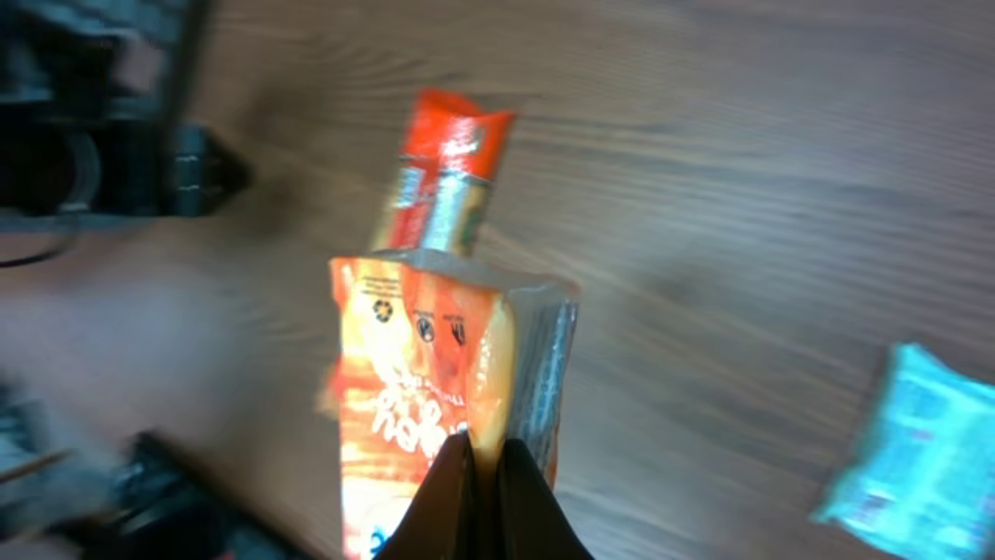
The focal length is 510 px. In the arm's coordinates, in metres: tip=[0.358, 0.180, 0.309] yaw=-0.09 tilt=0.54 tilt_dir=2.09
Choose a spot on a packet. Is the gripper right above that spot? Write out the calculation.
Packet: pixel (457, 325)
Going straight down, the gripper lands at: (626, 325)
Error right in the image ~ -0.007 m
Error up in the image ~ 0.025 m
Image right, in the arm's axes = (cos(yaw), sin(yaw)) = (cos(-0.09), sin(-0.09)) = (0.996, -0.090)
Image up, in the arm's axes = (-sin(yaw), cos(yaw)) = (0.090, 0.996)
Move = error right * image right + error up * image up = -0.007 * (0.996, -0.090) + 0.025 * (0.090, 0.996) = (-0.005, 0.026) m
Goal = tip + move = (0.358, 0.180) + (-0.005, 0.026) = (0.353, 0.206) m
Distance to move = sqrt((-0.005)**2 + 0.026**2) = 0.026 m
Lined up (within 0.02 m)? 0.026 >= 0.02, so no
